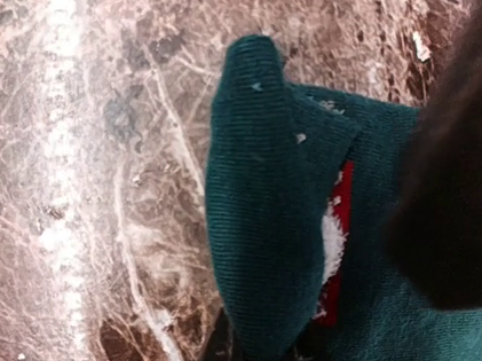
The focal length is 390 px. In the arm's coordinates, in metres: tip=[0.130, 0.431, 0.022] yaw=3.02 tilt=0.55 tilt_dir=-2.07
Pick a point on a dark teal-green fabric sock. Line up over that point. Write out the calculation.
Dark teal-green fabric sock: pixel (283, 136)
Spot straight below the gripper: (262, 328)
Offset right in the image ≈ 0.002 m
Offset up in the image ≈ 0.041 m
Image right, in the arm's axes = (cos(yaw), sin(yaw)) = (cos(3.02), sin(3.02)) = (-0.993, 0.121)
Image up, in the arm's axes = (-sin(yaw), cos(yaw)) = (-0.121, -0.993)
Move = offset right · image right + offset up · image up = 0.002 · (-0.993, 0.121) + 0.041 · (-0.121, -0.993) = (-0.007, -0.040) m
Goal = tip + move = (0.130, 0.431) + (-0.007, -0.040) = (0.123, 0.391) m
Distance to move = √((-0.007)² + (-0.040)²) = 0.041 m
Lined up to begin with (within 0.02 m)? 0.041 ≥ 0.02, so no
